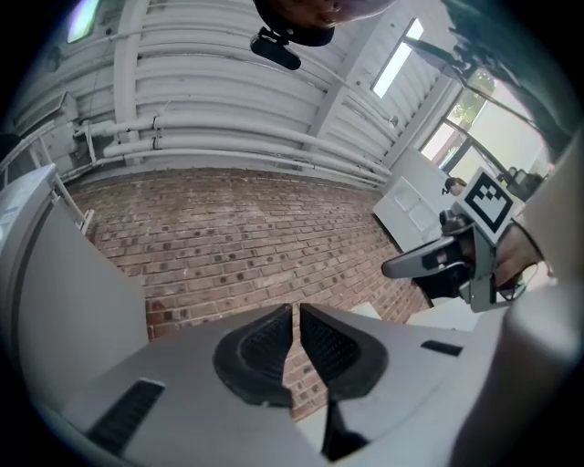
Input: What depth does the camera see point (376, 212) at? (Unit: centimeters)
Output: About 157.2 cm
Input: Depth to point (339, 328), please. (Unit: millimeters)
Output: About 67 mm
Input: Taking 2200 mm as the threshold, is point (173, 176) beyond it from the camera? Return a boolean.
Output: False
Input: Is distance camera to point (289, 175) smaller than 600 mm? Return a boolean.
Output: False
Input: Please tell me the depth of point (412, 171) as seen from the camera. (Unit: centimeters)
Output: About 186.1 cm
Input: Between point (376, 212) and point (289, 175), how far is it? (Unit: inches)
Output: About 45.7 in
